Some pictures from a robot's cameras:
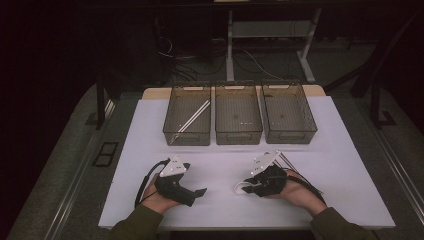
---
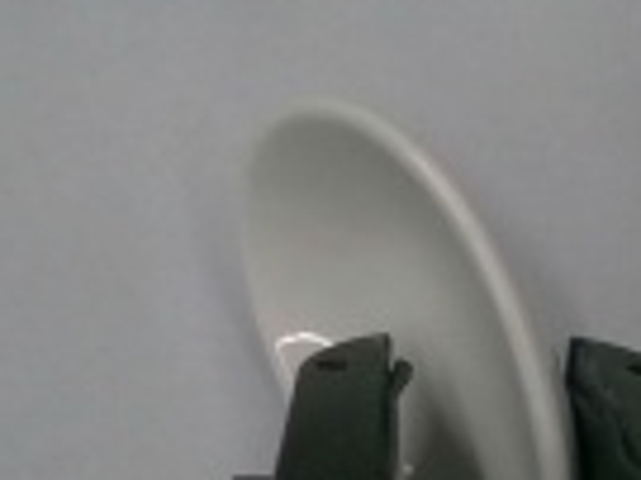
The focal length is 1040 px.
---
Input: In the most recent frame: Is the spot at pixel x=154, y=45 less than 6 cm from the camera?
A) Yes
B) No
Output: B)
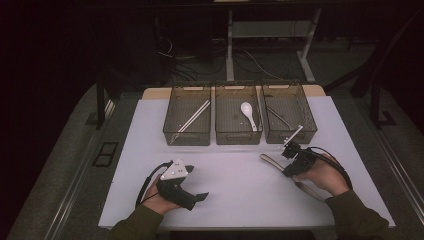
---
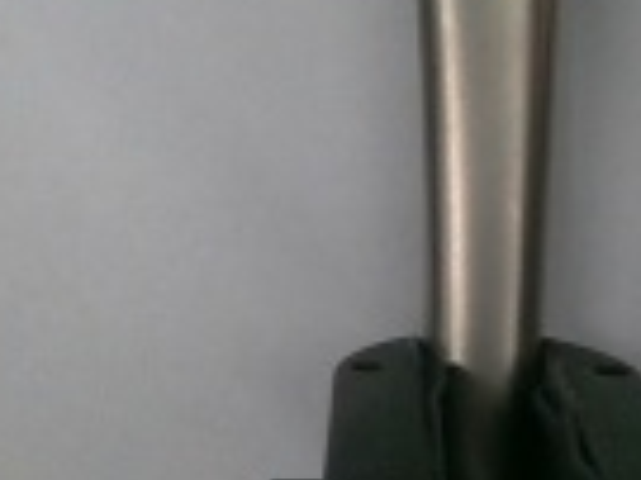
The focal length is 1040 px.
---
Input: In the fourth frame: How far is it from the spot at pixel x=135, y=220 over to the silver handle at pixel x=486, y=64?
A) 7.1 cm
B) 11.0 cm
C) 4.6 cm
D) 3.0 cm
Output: C)
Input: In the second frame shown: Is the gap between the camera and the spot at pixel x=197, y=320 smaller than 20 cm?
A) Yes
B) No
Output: A)
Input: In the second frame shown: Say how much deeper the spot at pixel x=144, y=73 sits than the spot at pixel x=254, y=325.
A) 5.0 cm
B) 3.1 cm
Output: B)
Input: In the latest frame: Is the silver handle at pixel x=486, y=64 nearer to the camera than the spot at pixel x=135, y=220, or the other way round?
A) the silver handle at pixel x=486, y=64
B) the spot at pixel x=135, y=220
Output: A)
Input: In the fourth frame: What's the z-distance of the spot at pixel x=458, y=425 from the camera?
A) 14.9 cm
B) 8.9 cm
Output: B)
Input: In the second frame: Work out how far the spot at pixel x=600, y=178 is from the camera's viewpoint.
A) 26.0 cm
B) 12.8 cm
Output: B)
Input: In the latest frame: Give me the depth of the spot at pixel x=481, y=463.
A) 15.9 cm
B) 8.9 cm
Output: B)
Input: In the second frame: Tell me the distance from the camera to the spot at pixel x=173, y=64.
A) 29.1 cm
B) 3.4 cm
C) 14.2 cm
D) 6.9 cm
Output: C)
